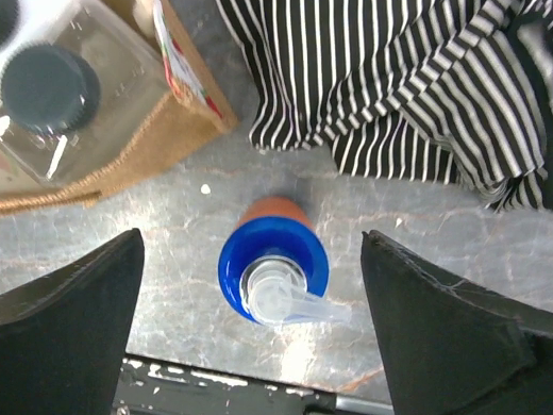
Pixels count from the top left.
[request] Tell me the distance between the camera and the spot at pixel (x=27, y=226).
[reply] The spot at pixel (x=27, y=226) has a depth from the camera of 0.340 metres.
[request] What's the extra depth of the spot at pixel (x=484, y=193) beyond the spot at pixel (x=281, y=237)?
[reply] Measured from the camera, the spot at pixel (x=484, y=193) sits behind the spot at pixel (x=281, y=237) by 0.115 metres.
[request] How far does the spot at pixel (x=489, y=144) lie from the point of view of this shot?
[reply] From the viewpoint of this photo, the spot at pixel (x=489, y=144) is 0.265 metres away.
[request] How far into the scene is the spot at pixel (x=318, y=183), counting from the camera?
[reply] In camera coordinates, the spot at pixel (x=318, y=183) has a depth of 0.336 metres.
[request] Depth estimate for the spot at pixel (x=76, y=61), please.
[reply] Seen from the camera, the spot at pixel (x=76, y=61) lies at a depth of 0.152 metres.
